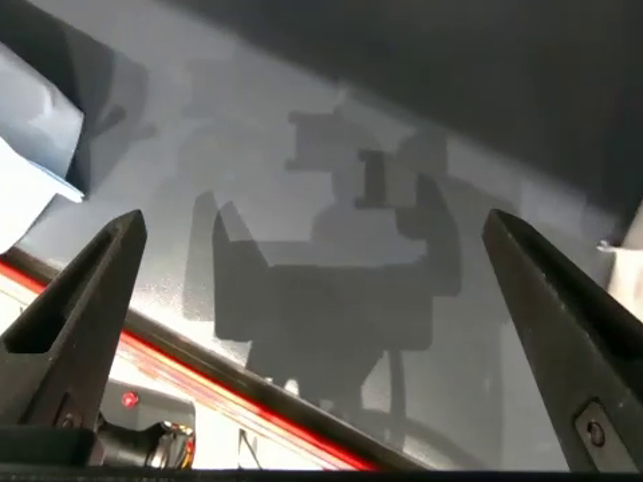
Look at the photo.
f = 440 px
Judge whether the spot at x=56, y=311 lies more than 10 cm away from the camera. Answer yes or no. No
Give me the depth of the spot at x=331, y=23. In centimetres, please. Approximately 19.0 cm
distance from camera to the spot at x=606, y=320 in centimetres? Approximately 8.7 cm
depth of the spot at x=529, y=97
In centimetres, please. Approximately 19.2 cm
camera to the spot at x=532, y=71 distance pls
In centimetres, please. Approximately 19.3 cm
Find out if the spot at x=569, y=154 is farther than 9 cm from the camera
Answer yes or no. Yes
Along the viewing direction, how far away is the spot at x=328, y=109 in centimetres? Approximately 18.9 cm
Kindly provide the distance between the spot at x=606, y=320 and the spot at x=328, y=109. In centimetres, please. Approximately 13.4 cm
